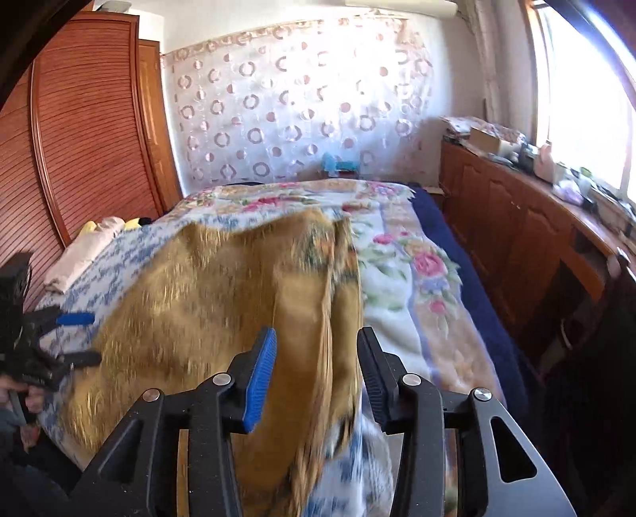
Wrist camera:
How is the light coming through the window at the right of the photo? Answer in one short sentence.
The daylight there is so bright that the window looks washed out to white.
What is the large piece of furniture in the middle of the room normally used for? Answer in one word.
Sleeping
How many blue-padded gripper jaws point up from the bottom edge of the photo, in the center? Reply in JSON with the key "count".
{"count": 2}
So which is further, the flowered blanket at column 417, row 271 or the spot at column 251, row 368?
The flowered blanket at column 417, row 271.
